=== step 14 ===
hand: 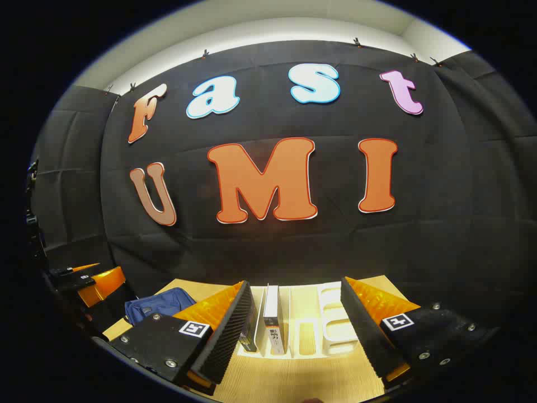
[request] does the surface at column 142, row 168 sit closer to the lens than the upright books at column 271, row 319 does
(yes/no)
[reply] No.
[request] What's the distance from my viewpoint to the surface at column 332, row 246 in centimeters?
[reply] 64.4 cm.
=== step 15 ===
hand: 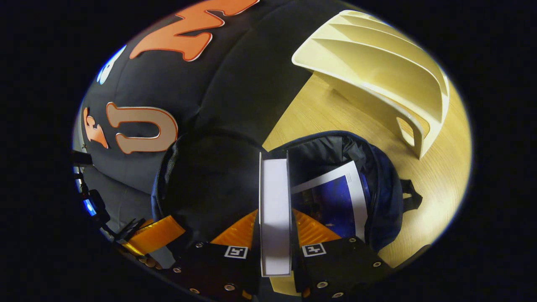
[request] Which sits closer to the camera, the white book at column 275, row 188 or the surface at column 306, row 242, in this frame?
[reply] The surface at column 306, row 242.
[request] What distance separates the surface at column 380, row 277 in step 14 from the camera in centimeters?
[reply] 66.6 cm.
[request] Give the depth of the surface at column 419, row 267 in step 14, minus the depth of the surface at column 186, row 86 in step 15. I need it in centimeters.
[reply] 34.3 cm.
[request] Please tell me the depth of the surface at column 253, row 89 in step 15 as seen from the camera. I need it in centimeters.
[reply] 35.7 cm.
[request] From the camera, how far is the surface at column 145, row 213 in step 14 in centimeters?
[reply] 68.6 cm.
